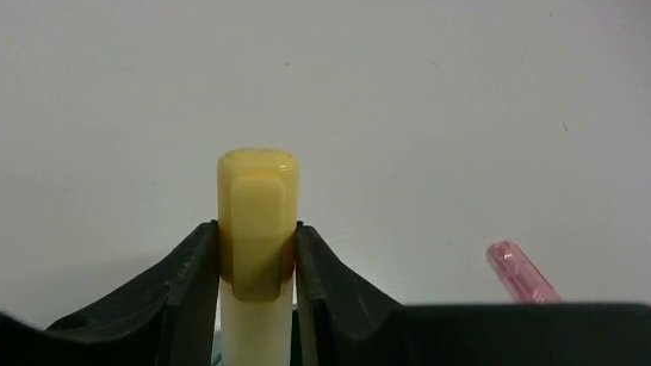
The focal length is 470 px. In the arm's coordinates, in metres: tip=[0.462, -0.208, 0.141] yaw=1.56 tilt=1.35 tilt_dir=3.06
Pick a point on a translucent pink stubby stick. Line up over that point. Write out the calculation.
Translucent pink stubby stick: pixel (518, 273)
Spot straight below the gripper: (256, 237)
Offset right in the image ≈ 0.221 m
Offset up in the image ≈ 0.036 m, ignoring height (the point only appears below the landing spot because of the viewpoint)
Image right, in the arm's axes = (cos(yaw), sin(yaw)) = (cos(1.56), sin(1.56)) = (0.011, 1.000)
Image up, in the arm's axes = (-sin(yaw), cos(yaw)) = (-1.000, 0.011)
Move = offset right * image right + offset up * image up = 0.221 * (0.011, 1.000) + 0.036 * (-1.000, 0.011) = (-0.034, 0.221) m
New position = tip + move = (0.462, -0.208) + (-0.034, 0.221) = (0.428, 0.013) m
Length of the move = sqrt((-0.034)^2 + 0.221^2) = 0.224 m
Lined up already (within 0.02 m)? 0.224 >= 0.02, so no
